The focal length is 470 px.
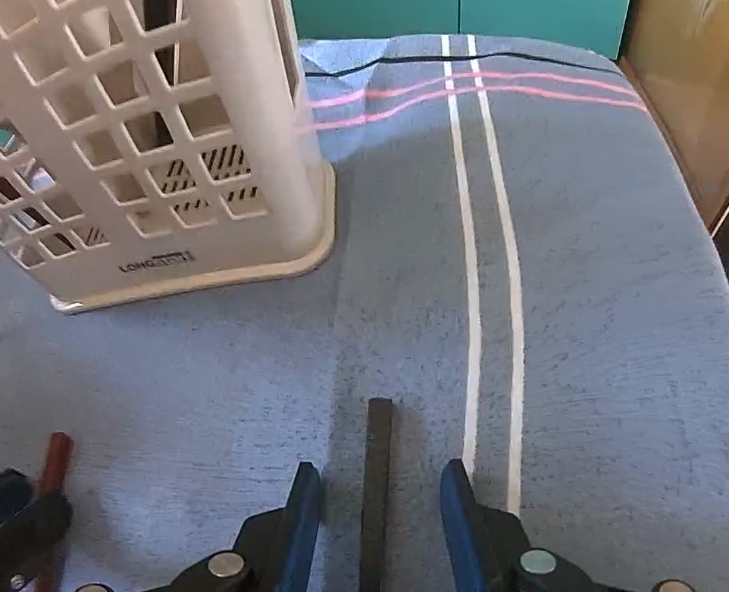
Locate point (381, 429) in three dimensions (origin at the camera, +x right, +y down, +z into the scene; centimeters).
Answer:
(0.5, 3.7, 12.5)

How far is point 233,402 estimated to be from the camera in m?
0.135

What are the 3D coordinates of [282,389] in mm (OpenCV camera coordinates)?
(-25, 28, 136)

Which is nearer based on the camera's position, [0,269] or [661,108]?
[0,269]

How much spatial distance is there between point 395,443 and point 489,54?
203 millimetres

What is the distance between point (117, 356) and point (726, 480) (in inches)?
8.10

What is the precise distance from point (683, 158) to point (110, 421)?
3.230ft

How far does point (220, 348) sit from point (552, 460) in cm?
10.7

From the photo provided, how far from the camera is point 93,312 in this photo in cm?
16.5

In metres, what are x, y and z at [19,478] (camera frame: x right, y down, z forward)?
(-0.128, 0.061, 0.126)

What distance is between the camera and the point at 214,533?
0.113m

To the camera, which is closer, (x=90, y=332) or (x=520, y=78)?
(x=90, y=332)

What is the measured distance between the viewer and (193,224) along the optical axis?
0.144m

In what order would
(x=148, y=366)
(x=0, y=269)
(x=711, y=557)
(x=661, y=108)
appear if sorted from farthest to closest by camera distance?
(x=661, y=108) → (x=0, y=269) → (x=148, y=366) → (x=711, y=557)

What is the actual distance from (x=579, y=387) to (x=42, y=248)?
0.186 meters

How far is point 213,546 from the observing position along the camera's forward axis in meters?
0.110

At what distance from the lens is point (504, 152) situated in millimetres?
177

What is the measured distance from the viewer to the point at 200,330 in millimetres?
152

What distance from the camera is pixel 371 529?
110 mm

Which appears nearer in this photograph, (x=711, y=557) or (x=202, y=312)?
(x=711, y=557)

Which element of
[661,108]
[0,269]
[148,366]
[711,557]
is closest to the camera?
[711,557]

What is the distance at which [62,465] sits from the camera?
0.130m

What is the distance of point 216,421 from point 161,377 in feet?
0.091
